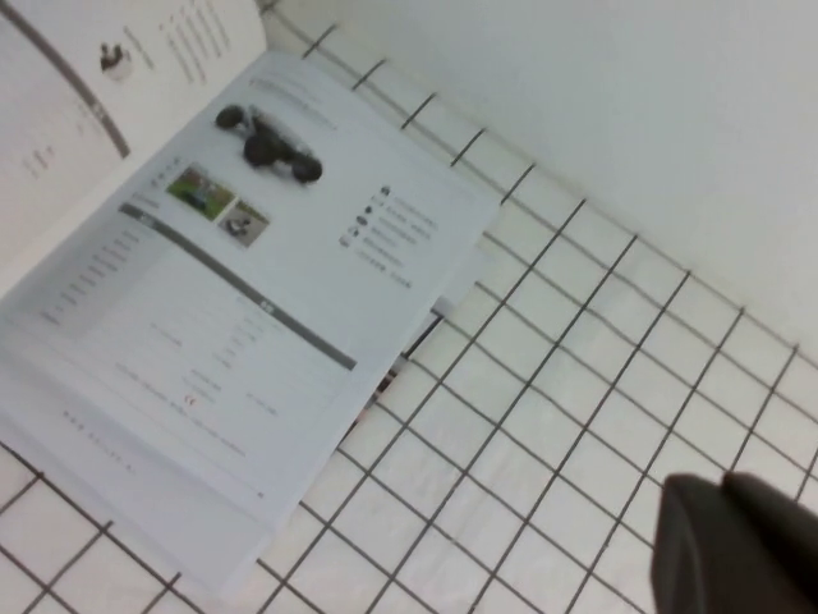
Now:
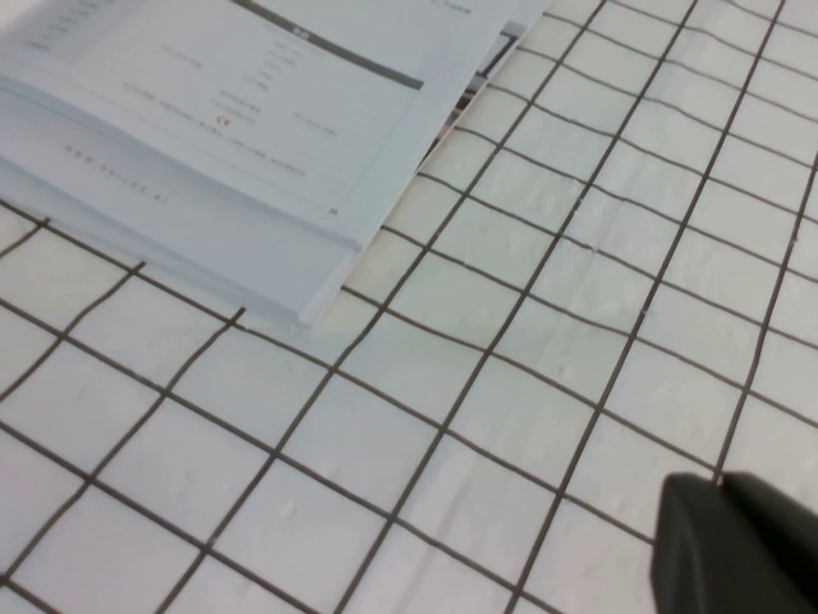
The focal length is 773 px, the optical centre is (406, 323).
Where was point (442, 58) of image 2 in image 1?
[377, 335]
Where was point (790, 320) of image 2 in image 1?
out of view
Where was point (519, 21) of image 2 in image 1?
[449, 297]
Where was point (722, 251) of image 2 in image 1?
[550, 550]
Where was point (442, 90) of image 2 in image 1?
[369, 372]
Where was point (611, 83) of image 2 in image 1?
[509, 366]
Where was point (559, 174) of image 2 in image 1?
[444, 459]
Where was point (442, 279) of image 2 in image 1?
[334, 557]
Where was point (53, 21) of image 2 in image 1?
[67, 286]
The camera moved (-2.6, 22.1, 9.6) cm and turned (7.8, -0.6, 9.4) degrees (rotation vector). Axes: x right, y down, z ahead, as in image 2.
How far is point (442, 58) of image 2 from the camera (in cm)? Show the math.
Match in image 1: (377, 335)
Lens distortion: small
With the camera's turn undone = (377, 335) rotated by (-7.8, 0.6, -9.4) degrees = (396, 445)
Parallax in y = 445 - 58 = 387 px
Pixels from centre = 445 - 323 = 122 px
Depth = (focal length × move down - pixels from centre × move ahead) / parallax = (773 × 22.1 - 122 × 9.6) / 387 = (17083.3 - 1171.2) / 387 = 15912.1 / 387 = 41.1 cm
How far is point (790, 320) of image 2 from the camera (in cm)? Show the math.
Match in image 1: out of view, so can't triangulate
Estimated depth ≈ 34.3 cm
